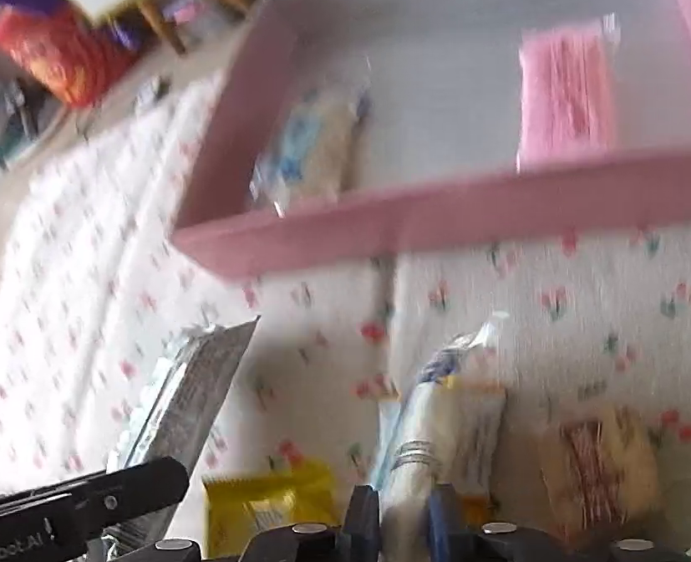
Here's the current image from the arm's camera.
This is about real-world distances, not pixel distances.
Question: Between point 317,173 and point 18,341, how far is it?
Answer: about 28 centimeters

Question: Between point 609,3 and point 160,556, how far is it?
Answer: about 33 centimeters

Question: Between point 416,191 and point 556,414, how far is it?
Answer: about 9 centimeters

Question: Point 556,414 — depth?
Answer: about 20 centimeters

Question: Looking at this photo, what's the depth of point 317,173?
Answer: about 28 centimeters

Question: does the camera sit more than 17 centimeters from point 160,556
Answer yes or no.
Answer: no

